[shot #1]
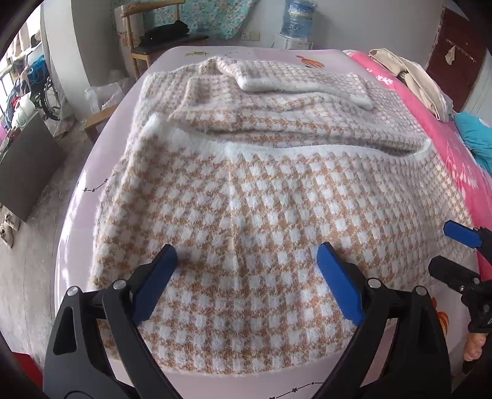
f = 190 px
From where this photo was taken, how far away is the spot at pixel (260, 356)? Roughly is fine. ~8 centimetres
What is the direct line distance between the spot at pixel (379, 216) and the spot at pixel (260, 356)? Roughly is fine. ~12 centimetres
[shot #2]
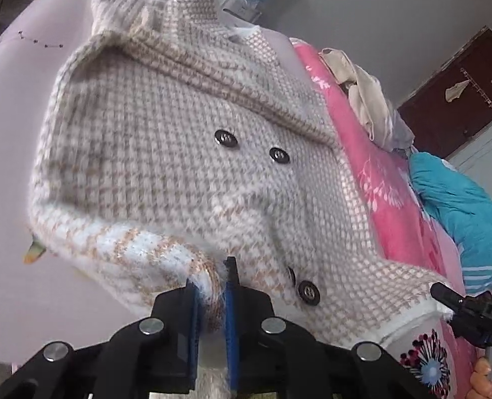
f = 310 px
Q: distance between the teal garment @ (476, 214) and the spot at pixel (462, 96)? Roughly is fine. ~242 centimetres
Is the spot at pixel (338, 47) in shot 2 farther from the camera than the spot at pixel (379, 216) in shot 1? Yes
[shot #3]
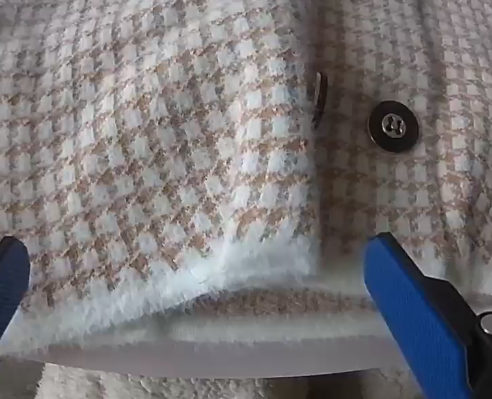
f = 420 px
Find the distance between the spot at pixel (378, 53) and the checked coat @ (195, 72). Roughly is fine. ~10 centimetres
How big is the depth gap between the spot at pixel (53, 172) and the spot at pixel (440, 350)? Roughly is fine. ~11 centimetres
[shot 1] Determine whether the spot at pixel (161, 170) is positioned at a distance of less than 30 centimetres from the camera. Yes
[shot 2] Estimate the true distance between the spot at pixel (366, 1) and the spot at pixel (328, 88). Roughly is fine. ~184 centimetres
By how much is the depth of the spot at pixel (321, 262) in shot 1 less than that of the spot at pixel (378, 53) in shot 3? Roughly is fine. 11 centimetres
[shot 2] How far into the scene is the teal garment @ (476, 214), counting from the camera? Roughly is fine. ~74 centimetres
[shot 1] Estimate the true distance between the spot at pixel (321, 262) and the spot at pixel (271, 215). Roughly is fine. ~5 centimetres
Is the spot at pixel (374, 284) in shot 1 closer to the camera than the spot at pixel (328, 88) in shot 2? Yes
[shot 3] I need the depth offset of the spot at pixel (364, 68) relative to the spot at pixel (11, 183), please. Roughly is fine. ~3 centimetres
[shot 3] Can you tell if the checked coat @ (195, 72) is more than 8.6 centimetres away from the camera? Yes
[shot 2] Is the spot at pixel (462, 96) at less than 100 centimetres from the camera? No
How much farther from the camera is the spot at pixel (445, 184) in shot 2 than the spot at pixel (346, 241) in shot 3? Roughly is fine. 65 centimetres
